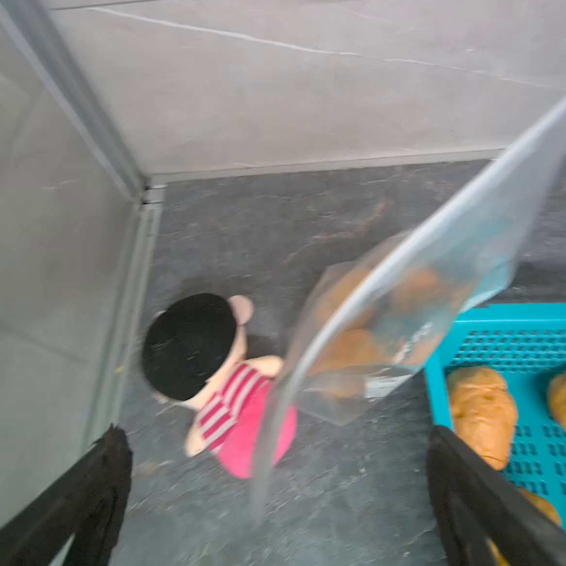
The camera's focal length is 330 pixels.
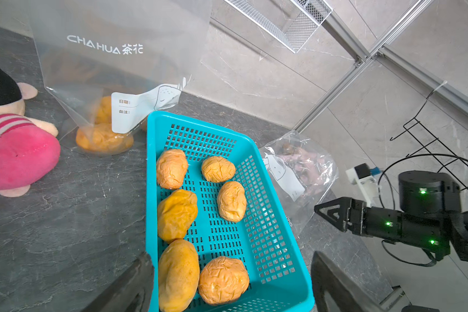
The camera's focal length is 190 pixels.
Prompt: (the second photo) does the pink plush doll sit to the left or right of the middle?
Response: Left

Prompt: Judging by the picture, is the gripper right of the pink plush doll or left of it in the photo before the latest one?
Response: Right

